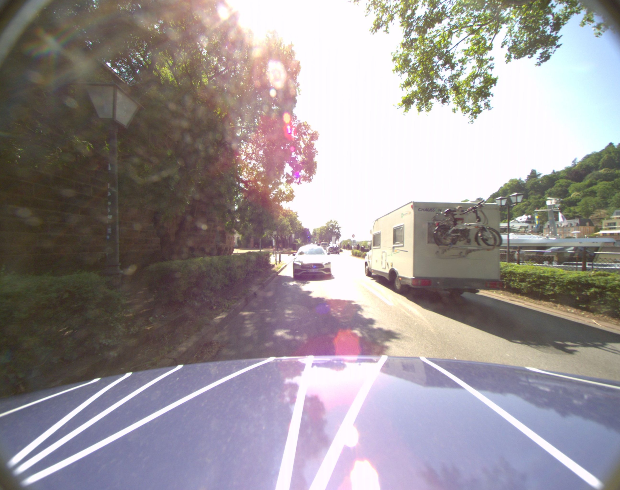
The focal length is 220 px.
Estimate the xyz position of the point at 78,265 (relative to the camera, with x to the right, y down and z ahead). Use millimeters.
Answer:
(-9226, 728, 8621)

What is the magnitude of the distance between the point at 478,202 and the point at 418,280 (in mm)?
2108

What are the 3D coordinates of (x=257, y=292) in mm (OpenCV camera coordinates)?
(-1738, 1461, 7059)

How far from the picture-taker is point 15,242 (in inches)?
265

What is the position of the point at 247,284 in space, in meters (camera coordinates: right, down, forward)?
(-2.20, 1.28, 7.52)

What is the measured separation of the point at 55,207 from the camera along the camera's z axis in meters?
7.81

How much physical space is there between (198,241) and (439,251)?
15.5 m

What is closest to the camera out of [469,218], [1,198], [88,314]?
[88,314]

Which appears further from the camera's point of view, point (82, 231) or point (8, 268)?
point (82, 231)

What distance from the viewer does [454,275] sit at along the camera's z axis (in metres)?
4.62

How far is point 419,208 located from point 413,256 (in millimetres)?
1156

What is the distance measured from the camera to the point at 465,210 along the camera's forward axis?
15.4 feet

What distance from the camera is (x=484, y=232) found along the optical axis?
158 inches

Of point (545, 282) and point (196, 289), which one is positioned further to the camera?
point (545, 282)

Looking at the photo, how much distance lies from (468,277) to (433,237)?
1.13 metres

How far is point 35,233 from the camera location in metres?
7.21

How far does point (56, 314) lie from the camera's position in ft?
6.68

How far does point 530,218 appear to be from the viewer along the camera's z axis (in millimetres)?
4667

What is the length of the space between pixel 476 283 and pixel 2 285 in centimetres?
1159

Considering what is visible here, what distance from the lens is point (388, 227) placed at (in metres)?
7.23

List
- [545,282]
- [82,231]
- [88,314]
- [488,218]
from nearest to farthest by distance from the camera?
[88,314] → [488,218] → [545,282] → [82,231]

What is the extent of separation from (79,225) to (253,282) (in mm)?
7265

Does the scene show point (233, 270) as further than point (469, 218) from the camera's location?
Yes
